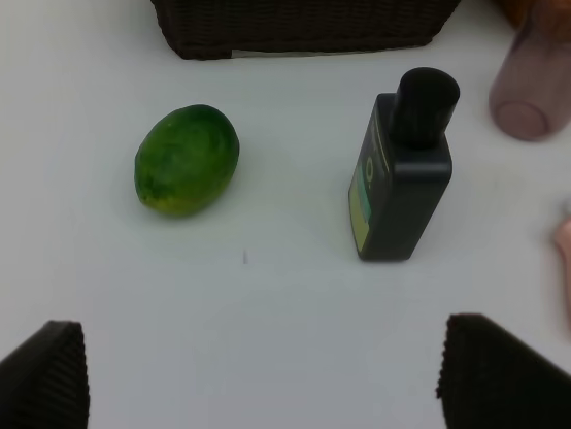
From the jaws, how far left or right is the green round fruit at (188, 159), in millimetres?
left 38 millimetres
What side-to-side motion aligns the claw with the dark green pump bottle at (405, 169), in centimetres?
right 8.5 centimetres
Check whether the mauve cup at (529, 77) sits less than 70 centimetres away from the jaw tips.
yes
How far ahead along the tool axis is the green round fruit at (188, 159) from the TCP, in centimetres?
roughly 26.5 centimetres
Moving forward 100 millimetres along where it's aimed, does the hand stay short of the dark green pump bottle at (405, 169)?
yes
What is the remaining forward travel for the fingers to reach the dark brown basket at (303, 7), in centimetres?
roughly 39.7 centimetres
